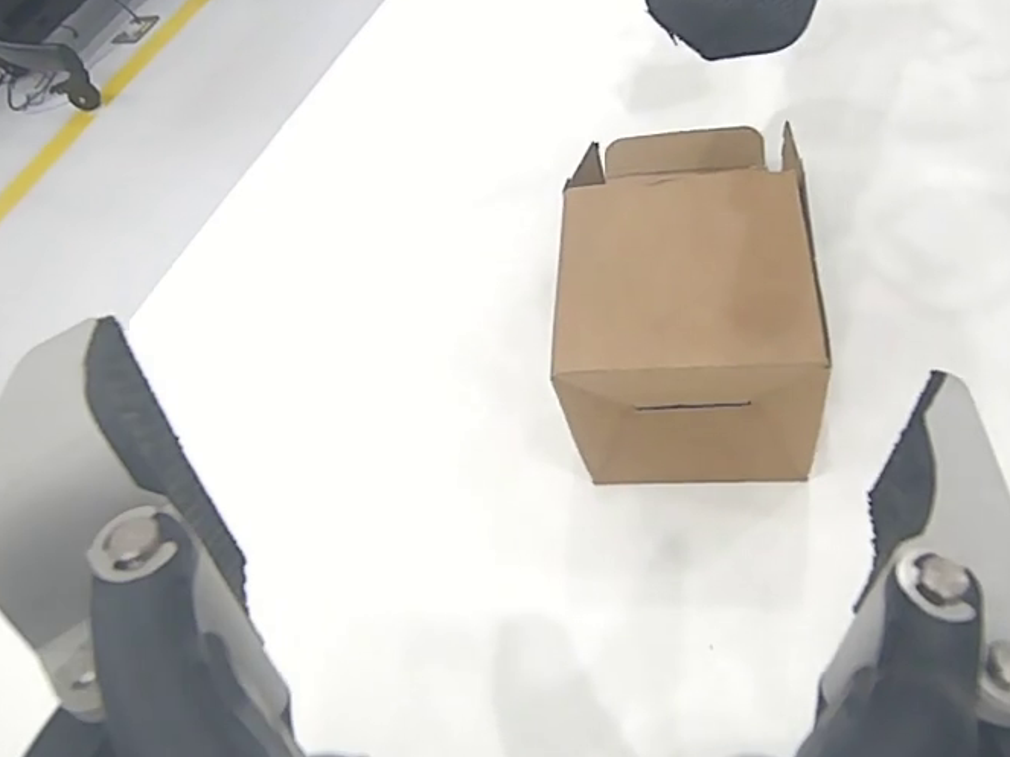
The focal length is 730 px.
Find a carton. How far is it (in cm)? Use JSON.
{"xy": [692, 322], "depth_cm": 22.4}
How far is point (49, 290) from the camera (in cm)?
147.7
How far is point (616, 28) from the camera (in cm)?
45.3
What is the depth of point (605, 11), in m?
0.464
